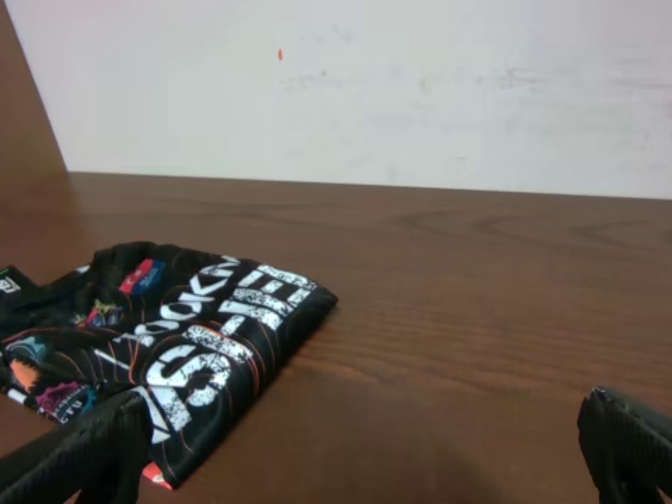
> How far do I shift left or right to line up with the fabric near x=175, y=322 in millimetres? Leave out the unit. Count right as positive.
-137
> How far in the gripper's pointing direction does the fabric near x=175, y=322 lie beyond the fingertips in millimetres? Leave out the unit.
199
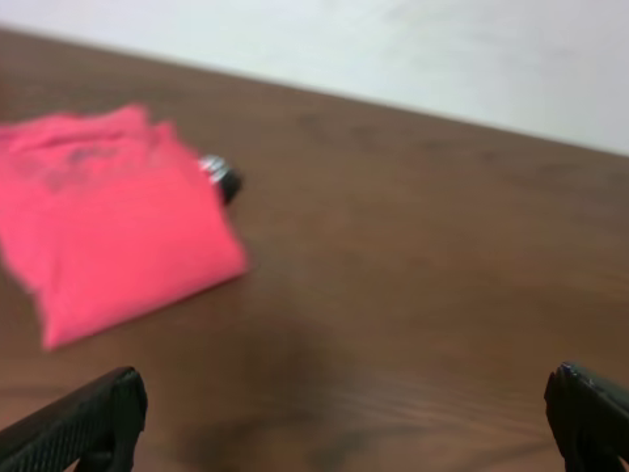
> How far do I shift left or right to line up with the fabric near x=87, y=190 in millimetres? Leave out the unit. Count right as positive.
-228
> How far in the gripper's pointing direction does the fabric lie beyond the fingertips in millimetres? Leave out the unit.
278
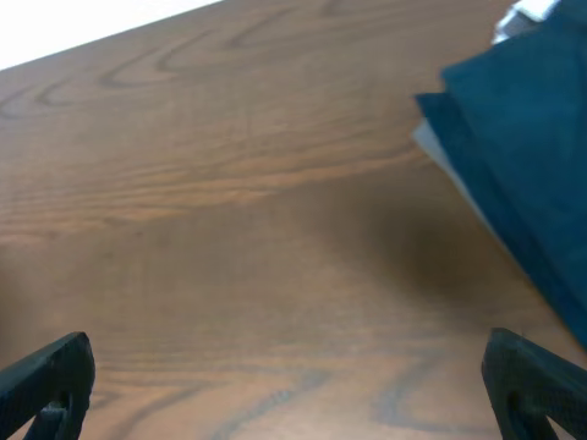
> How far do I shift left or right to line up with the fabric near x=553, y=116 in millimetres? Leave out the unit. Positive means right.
227
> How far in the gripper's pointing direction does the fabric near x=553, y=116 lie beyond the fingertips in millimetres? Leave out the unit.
272
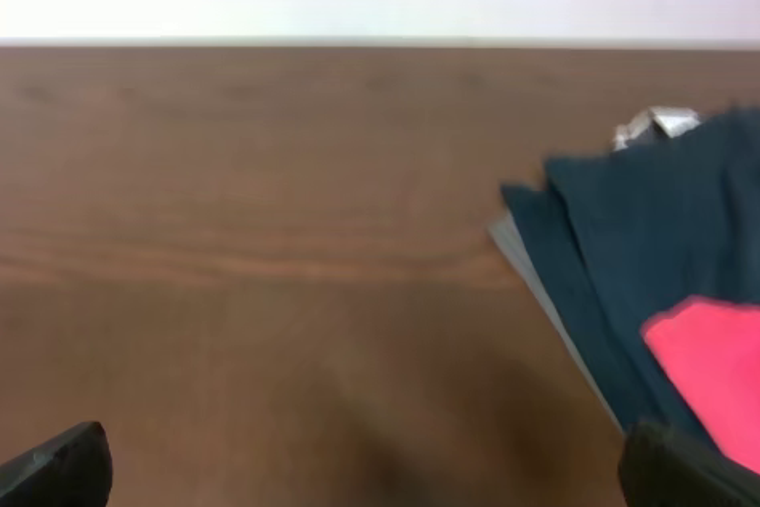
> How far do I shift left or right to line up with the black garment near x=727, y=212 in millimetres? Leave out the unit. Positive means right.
217
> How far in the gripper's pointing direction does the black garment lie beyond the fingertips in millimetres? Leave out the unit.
225
